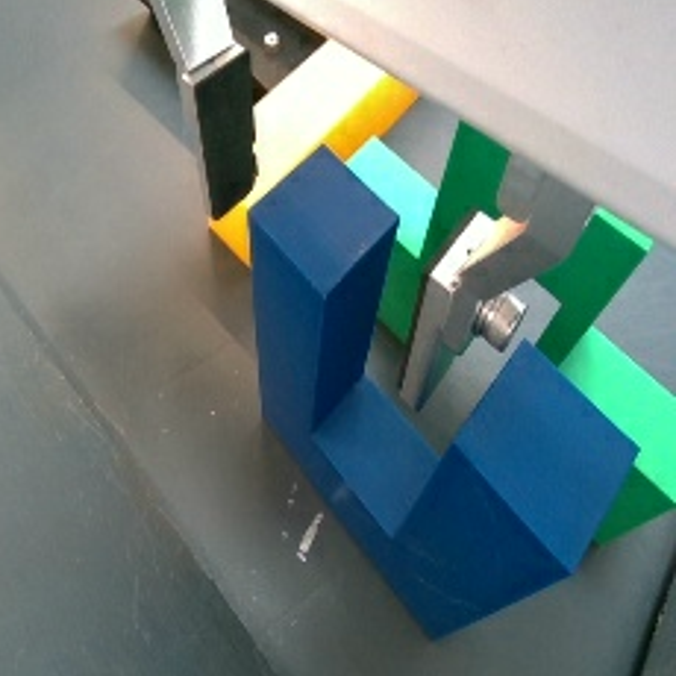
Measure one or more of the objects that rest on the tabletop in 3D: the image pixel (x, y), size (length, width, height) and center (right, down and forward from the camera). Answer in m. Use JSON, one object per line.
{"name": "blue U-shaped block", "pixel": [527, 483], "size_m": [0.097, 0.032, 0.100], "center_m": [0.015, 0.027, 0.156]}

